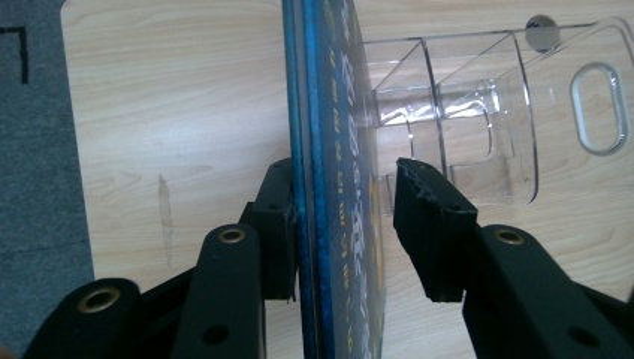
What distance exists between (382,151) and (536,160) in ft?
0.488

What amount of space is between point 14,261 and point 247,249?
1.178 meters

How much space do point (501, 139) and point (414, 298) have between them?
21.7 centimetres

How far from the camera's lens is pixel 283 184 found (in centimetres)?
8.9

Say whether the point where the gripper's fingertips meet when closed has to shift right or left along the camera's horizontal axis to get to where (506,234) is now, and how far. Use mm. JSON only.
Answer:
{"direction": "right", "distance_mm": 34}

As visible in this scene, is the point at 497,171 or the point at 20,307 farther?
the point at 20,307

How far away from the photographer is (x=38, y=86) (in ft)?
2.990

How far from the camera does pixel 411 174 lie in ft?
0.340

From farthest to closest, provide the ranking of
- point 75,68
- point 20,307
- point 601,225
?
point 20,307, point 601,225, point 75,68

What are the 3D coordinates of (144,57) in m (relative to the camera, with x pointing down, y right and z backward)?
(-0.127, -0.179, -0.334)

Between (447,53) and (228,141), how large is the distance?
0.230 meters

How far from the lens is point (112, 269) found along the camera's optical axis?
0.321 meters

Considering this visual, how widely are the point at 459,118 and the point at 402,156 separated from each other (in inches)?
3.47

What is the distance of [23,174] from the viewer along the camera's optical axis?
0.899 m

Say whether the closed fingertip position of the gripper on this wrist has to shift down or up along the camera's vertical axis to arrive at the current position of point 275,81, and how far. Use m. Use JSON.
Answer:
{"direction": "up", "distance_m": 0.109}

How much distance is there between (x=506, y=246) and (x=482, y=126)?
14.30 inches

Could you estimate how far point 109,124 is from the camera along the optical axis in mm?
326

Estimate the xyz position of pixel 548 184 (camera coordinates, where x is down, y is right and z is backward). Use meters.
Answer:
(0.006, 0.287, -0.400)

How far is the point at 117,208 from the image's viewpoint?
0.324 metres

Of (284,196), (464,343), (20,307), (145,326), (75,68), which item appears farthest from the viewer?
(20,307)

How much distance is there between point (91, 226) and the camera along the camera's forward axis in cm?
32.0

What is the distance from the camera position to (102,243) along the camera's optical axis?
32.1 centimetres

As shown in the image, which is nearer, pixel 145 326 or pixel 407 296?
pixel 145 326

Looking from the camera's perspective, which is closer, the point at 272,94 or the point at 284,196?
the point at 284,196

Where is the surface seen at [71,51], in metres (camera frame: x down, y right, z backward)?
(-0.129, -0.248, -0.325)

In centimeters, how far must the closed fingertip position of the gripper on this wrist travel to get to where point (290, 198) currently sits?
3.2

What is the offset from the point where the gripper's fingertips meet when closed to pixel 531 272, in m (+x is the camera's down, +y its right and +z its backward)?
(0.016, 0.032, 0.049)
